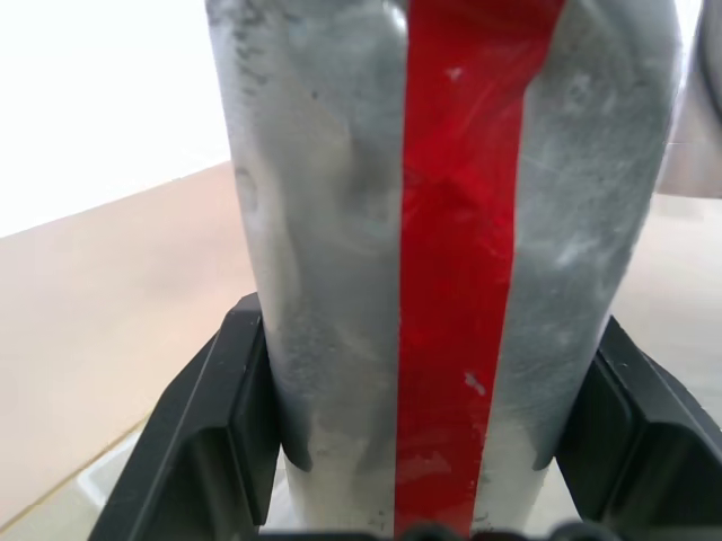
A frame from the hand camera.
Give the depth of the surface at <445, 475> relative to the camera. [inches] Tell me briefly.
2.6 inches or so.
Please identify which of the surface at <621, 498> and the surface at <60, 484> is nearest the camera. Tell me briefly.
The surface at <621, 498>.
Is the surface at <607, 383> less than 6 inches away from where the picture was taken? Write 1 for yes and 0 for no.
1
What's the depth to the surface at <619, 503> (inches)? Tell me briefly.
2.5 inches from the camera.
